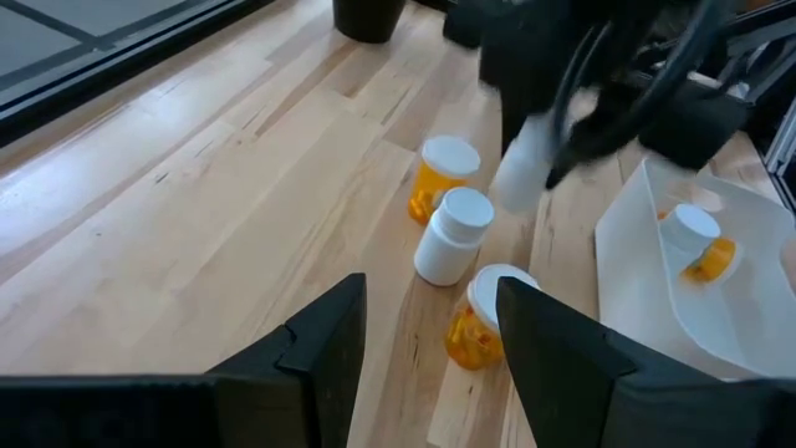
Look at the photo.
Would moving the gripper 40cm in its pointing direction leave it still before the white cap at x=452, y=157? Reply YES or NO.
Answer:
NO
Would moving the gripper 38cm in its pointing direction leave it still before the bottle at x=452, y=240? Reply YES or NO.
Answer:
NO
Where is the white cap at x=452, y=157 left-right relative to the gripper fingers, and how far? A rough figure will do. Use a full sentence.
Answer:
Taken left-right from the claw, the white cap at x=452, y=157 is located 3cm to the right.
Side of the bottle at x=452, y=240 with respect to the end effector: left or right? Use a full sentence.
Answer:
Relative to my fingers, the bottle at x=452, y=240 is on my right.
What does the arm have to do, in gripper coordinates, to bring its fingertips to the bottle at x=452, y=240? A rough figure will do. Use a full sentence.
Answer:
Measured from the fingertips in the gripper frame, the bottle at x=452, y=240 lies 2cm to the right, 5cm down and 16cm forward.
